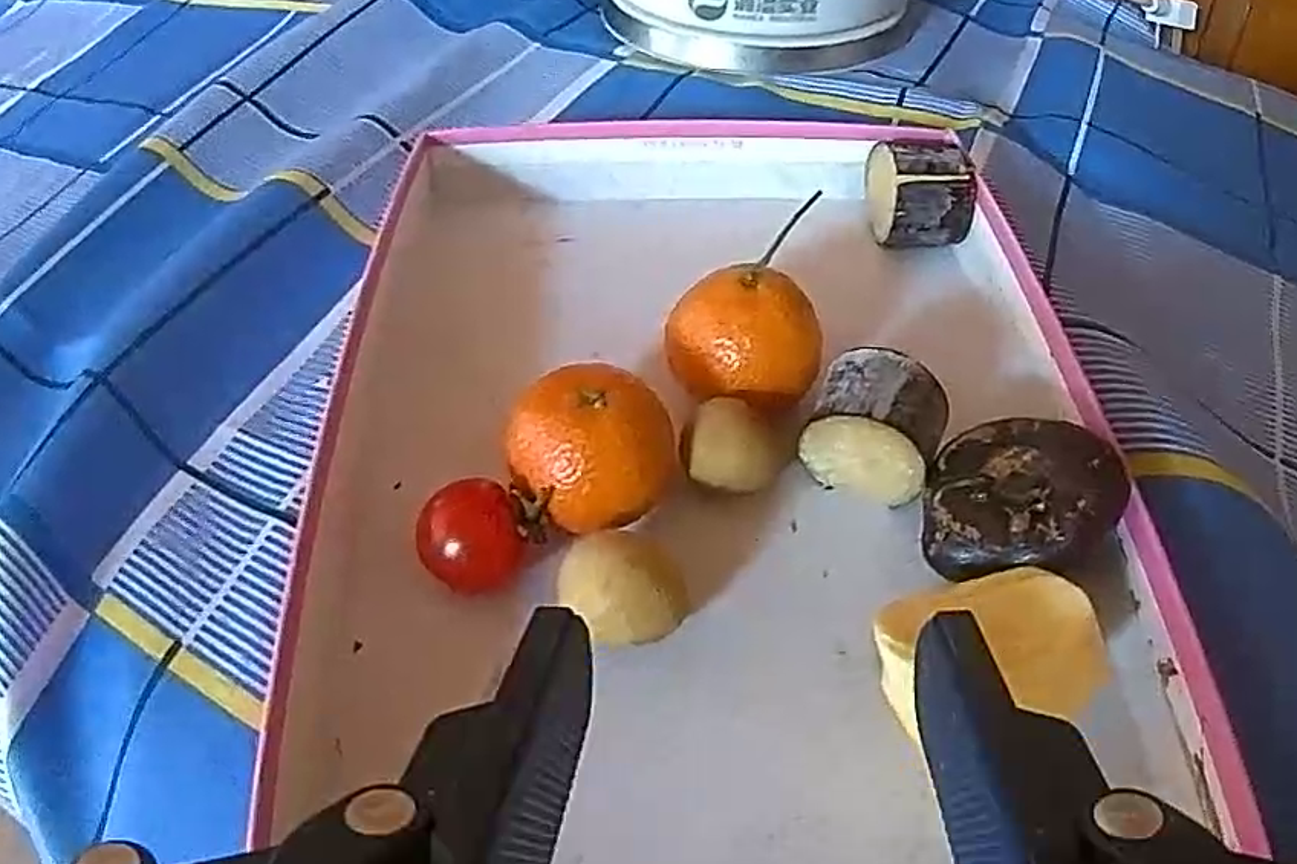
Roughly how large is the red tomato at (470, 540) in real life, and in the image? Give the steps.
Actual size: about 2.5 cm
Edge pixels: (453, 481), (485, 591)
Size in pixels = sqrt((485 - 453)^2 + (591 - 481)^2) = 115 px
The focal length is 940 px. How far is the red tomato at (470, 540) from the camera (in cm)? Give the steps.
Distance = focal length * actual size / size in pixels = 940 * 2.5 / 115 = 20.4 cm
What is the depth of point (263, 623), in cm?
19.5
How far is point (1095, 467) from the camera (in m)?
0.206
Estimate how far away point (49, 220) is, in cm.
30.5
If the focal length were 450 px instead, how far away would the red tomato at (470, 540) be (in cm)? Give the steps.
Distance = focal length * actual size / size in pixels = 450 * 2.5 / 115 = 9.8 cm
